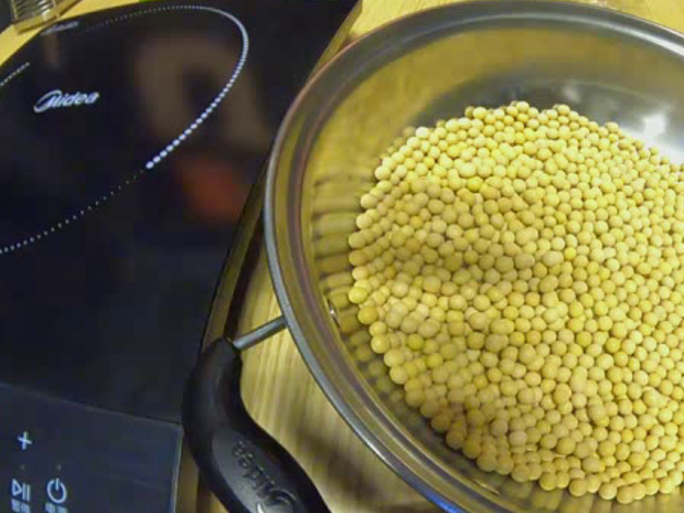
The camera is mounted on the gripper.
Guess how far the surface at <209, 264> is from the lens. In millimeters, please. 159 millimeters.
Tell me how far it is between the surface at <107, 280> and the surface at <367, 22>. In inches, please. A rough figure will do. 11 inches.
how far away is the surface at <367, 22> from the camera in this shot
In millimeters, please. 332 millimeters.
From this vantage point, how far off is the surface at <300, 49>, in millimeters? 229 millimeters.
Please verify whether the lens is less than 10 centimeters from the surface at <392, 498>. Nope.
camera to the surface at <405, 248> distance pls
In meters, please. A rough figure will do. 0.18 meters.
